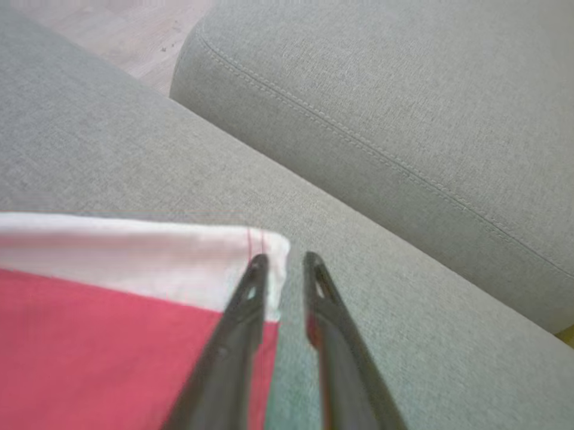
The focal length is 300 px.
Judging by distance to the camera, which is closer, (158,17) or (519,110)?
(519,110)

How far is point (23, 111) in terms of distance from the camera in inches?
7.03

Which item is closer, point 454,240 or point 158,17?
point 454,240

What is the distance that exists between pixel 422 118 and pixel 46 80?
31.5cm

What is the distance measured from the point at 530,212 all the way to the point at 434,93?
156 mm

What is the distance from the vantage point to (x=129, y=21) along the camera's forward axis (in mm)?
857

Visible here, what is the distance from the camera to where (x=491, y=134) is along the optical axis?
318 mm

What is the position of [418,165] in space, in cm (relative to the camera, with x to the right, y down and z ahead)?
(12.8, -4.8, 29.3)

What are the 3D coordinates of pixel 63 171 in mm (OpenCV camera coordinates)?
(-127, -25, 165)

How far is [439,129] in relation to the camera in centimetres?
30.8

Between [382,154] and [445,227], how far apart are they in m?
0.095

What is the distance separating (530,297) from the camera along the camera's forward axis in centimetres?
29.4

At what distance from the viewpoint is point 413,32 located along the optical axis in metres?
0.375

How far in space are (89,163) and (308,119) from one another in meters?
0.205

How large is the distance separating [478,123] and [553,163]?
101 mm

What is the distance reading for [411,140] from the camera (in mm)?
300

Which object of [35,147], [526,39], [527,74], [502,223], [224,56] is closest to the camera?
[35,147]

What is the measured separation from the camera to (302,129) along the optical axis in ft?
1.005

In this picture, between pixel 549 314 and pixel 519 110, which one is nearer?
pixel 549 314

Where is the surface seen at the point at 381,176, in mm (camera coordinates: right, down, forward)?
(93, -38, 296)

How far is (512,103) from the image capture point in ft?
1.158

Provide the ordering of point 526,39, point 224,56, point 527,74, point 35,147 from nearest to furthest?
point 35,147 → point 224,56 → point 527,74 → point 526,39

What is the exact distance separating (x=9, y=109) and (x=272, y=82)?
219 mm
